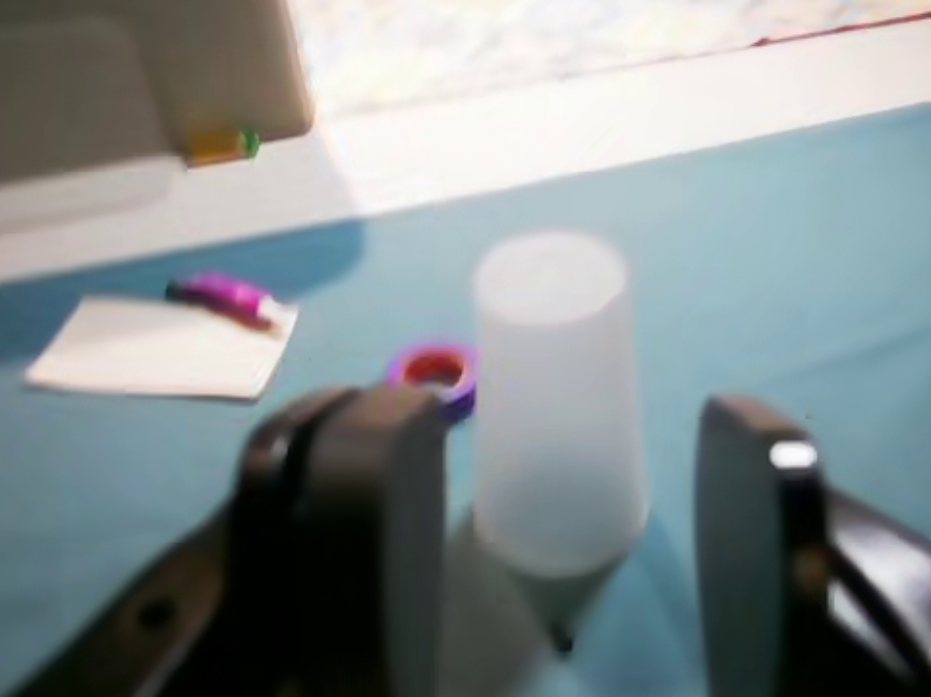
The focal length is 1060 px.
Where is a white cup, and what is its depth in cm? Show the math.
Position in the image: (563, 502)
Endpoints: (561, 232), (561, 576)
Apparent size = 576 - 232 = 344 px
Actual size ≈ 14.9 cm
Depth = focal length · actual size / apparent size = 1060 · 14.9 / 344 = 45.9 cm
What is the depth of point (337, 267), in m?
0.64
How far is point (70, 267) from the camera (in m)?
0.65
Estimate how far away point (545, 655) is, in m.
0.44
